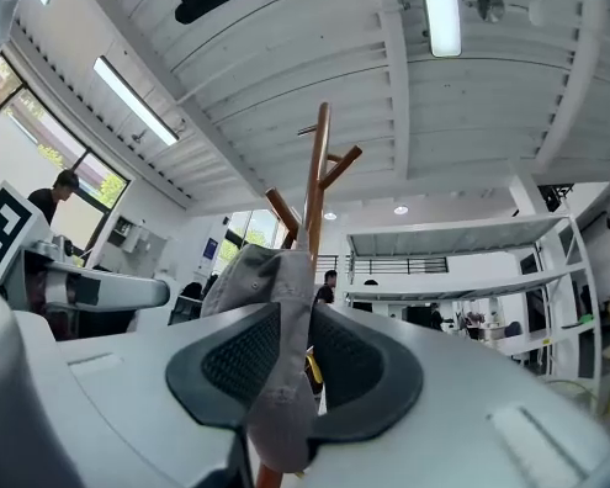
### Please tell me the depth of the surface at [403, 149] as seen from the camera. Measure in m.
1.57 m

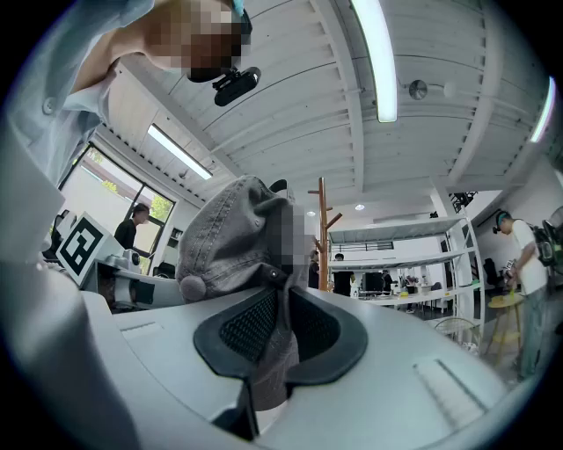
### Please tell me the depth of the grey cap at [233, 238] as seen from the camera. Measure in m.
0.11 m

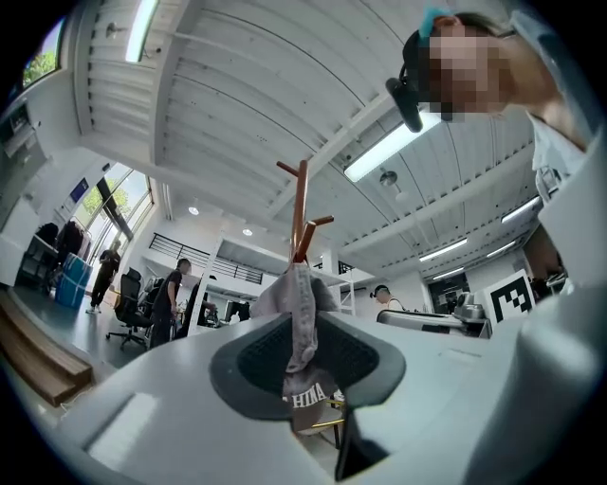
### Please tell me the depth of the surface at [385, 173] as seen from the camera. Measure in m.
1.30 m

